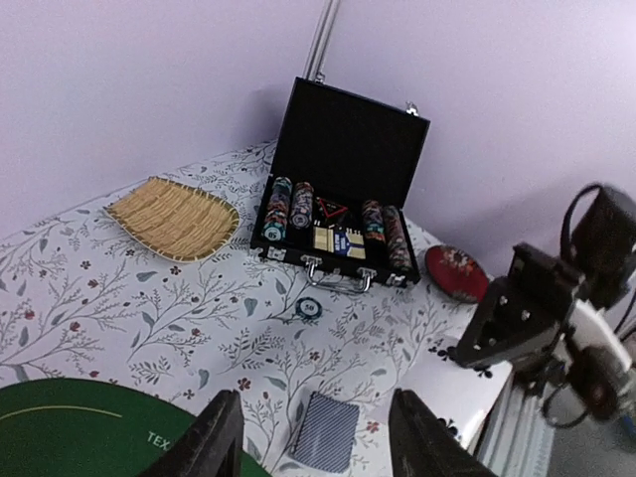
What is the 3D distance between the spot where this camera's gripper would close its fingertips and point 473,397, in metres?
0.13

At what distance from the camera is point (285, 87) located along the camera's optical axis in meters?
0.79

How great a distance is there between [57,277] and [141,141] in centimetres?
29.0

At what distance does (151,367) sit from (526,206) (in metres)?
0.74

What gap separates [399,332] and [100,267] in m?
0.47

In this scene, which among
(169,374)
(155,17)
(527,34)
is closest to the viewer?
(169,374)

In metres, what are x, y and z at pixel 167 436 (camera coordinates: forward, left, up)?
(0.295, 0.158, -0.217)

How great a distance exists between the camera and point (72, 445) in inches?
9.58

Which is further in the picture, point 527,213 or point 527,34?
point 527,213

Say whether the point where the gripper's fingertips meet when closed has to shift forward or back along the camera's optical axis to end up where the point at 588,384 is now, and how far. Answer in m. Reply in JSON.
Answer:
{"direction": "forward", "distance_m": 0.070}

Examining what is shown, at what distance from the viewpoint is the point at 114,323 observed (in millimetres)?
374

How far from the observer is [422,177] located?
2.469 feet

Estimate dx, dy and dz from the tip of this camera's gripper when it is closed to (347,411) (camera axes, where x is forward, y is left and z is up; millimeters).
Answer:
(267, -37, -158)

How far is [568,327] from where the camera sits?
20.3cm

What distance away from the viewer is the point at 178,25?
464mm

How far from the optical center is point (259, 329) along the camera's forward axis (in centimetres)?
44.1

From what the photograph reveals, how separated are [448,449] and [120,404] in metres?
0.37

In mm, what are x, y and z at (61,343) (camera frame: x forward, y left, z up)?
(324, 316, -136)

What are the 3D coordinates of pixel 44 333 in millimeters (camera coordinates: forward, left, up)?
(323, 345, -126)

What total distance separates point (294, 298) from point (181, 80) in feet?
1.43

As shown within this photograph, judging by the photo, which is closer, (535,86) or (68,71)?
(68,71)

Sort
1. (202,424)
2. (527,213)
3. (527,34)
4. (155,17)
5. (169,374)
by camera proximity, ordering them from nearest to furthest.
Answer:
(202,424)
(169,374)
(155,17)
(527,34)
(527,213)

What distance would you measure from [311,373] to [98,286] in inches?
12.46

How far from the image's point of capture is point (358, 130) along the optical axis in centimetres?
66.1

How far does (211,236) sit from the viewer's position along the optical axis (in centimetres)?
52.8

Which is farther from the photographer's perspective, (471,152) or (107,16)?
(471,152)

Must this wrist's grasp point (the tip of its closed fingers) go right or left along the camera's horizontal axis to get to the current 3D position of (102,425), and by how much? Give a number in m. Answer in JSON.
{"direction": "left", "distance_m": 0.229}
